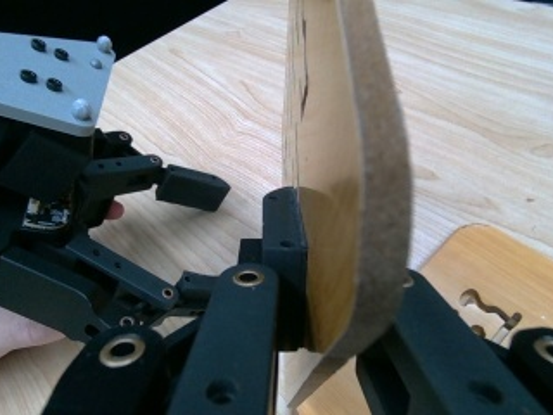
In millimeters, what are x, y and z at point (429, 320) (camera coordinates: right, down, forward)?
(26, 19, 64)

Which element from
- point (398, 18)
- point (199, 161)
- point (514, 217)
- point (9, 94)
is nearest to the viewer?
point (9, 94)

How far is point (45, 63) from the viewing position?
0.120 m

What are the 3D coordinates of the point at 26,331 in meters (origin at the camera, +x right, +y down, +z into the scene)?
(-0.106, 0.053, 0.157)

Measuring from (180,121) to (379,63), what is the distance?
0.287m

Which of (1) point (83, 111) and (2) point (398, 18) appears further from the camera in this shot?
(2) point (398, 18)

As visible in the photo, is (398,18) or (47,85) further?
(398,18)

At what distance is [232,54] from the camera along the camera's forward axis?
0.368m

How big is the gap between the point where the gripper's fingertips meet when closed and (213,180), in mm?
127

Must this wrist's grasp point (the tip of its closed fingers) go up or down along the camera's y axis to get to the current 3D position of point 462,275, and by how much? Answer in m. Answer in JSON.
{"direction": "down", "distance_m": 0.026}

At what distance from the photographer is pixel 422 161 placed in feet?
0.794

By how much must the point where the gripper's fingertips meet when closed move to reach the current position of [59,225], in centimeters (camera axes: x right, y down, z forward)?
(-9.1, 0.1, 3.1)

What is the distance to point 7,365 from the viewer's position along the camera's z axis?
195 mm

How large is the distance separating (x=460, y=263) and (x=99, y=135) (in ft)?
0.640

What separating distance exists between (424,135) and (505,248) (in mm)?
99

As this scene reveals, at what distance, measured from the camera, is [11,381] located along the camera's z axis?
189mm

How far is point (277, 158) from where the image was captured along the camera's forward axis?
26.6cm

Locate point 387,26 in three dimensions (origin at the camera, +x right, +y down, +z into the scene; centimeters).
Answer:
(10.5, -17.0, 35.3)

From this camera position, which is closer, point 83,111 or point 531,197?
point 83,111

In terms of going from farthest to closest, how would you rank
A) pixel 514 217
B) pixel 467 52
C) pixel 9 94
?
pixel 467 52
pixel 514 217
pixel 9 94

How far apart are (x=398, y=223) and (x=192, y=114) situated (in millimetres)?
297

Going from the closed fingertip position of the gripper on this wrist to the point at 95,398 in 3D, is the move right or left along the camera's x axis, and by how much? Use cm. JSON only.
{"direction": "left", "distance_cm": 3.0}

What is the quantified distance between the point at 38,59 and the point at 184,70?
10.24 inches

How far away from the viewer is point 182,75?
35.8cm

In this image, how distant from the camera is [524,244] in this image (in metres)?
0.195

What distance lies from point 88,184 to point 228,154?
114 mm

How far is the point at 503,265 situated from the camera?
18.1 centimetres
